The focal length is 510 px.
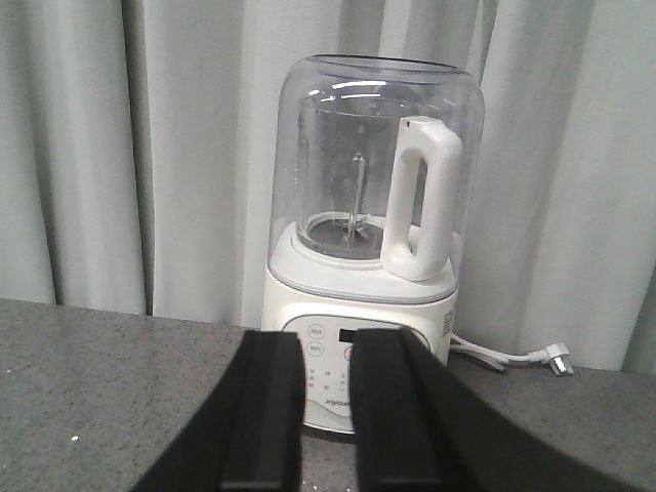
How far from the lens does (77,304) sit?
731mm

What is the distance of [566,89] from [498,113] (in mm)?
79

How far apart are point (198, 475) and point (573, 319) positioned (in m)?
0.68

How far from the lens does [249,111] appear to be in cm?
61.7

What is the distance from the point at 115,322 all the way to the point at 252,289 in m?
0.19

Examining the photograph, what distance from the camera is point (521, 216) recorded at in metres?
0.63

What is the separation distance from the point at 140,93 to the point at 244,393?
1.999ft

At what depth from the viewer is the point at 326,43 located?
56.1 cm

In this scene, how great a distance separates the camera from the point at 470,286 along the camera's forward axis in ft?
2.15

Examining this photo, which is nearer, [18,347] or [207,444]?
[207,444]

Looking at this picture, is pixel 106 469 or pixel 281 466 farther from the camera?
pixel 106 469

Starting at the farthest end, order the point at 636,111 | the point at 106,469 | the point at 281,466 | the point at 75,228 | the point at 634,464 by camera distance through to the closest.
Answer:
the point at 75,228, the point at 636,111, the point at 634,464, the point at 106,469, the point at 281,466

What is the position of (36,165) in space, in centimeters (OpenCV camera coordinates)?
(-38.2, -8.5, 66.9)

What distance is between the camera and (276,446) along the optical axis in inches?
2.88

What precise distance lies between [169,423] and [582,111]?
0.57m

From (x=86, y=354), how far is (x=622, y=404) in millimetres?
652

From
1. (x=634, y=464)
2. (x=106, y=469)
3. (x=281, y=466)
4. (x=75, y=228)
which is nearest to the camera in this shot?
(x=281, y=466)

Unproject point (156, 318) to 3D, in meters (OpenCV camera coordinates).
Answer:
(-0.240, 0.123, 0.712)

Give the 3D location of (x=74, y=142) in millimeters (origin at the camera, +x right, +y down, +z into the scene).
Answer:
(-323, -111, 650)

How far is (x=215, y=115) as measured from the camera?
0.62m

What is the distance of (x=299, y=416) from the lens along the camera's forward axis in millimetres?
87

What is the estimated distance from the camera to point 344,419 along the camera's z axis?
504mm
